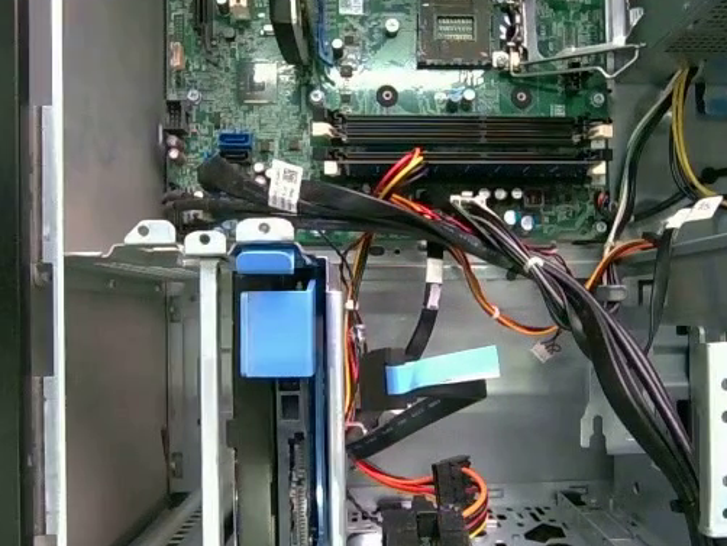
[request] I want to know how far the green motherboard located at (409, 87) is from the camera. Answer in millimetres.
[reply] 322 mm
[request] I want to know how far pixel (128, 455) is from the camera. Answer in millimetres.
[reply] 258 mm
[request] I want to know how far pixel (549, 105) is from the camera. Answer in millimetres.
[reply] 321 mm
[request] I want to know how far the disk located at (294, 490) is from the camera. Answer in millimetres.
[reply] 177 mm
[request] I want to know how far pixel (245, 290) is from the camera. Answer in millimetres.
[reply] 177 mm
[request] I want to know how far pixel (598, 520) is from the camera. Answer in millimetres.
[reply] 290 mm
